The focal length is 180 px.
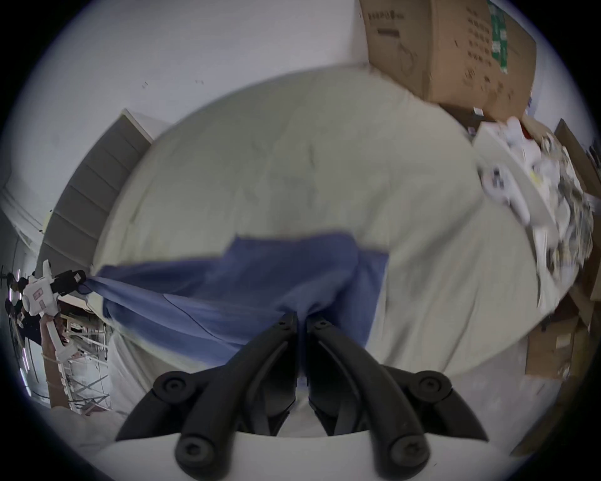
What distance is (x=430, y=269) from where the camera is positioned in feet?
0.571

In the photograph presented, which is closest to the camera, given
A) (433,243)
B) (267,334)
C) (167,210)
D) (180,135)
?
(267,334)

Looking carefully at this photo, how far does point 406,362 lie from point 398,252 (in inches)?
5.11

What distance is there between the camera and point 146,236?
33.8 centimetres

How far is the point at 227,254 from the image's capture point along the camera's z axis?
23.5 cm

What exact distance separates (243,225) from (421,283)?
0.258m

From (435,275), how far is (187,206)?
0.451 m

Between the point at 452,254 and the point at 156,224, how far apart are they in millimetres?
575

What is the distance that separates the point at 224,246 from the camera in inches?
10.16

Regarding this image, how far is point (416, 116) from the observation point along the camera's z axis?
11.68 inches

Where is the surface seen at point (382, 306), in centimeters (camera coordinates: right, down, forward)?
(9.0, 7.2, 17.5)

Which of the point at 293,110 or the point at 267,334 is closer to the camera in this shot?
the point at 267,334

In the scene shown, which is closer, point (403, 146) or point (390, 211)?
point (390, 211)

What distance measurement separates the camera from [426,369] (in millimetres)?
131

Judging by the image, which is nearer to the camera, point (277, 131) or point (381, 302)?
point (381, 302)

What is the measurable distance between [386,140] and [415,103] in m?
0.253

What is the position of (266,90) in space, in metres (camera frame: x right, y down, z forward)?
(-0.138, -0.612, 0.547)

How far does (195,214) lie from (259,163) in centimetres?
16.4

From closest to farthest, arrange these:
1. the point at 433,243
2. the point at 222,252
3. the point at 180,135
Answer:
the point at 433,243
the point at 222,252
the point at 180,135

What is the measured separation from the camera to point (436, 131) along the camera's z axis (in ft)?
0.870

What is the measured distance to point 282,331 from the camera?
8.3cm

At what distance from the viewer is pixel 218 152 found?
1.274 feet

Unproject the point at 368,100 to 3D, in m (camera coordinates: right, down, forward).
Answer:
(0.182, -0.373, 0.354)
